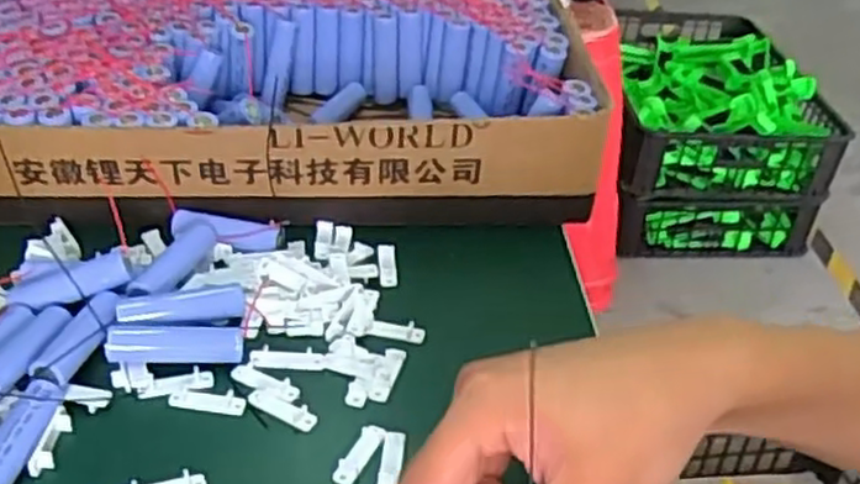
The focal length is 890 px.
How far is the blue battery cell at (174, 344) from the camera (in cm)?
44.8
